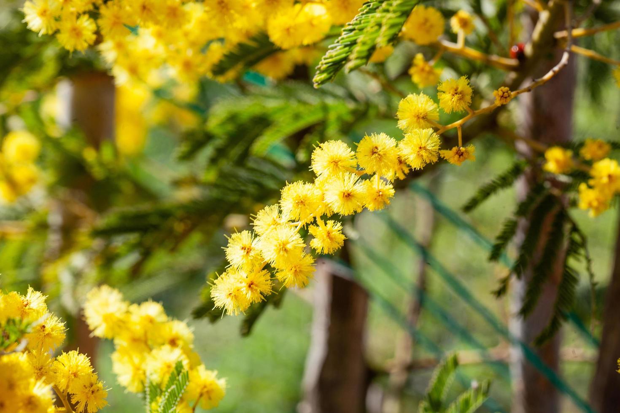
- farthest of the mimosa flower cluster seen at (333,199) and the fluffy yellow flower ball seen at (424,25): the fluffy yellow flower ball
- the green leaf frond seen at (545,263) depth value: 12.3 inches
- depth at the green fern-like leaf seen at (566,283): 11.9 inches
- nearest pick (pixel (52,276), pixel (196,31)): pixel (196,31)
